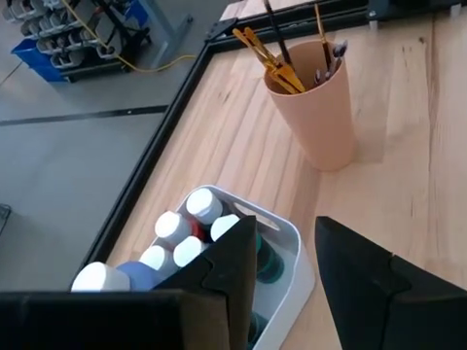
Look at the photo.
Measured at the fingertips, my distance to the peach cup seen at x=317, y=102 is 20 cm.
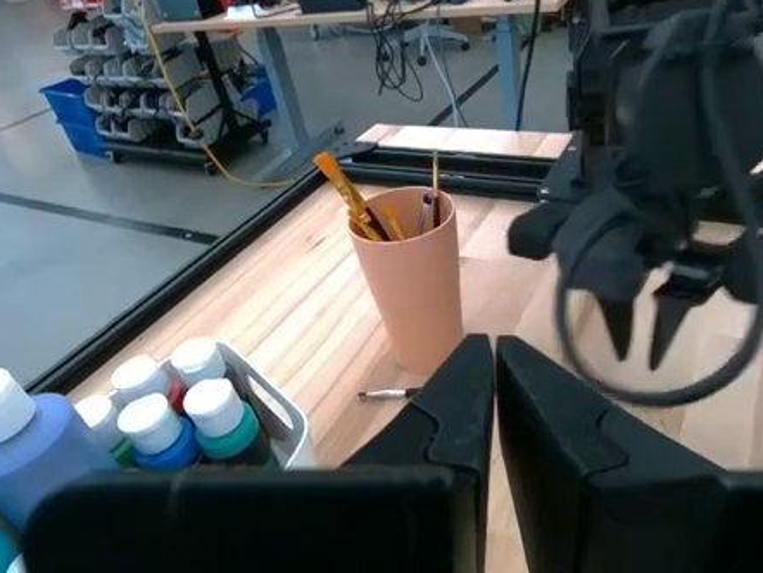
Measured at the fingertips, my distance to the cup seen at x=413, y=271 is 27 cm.
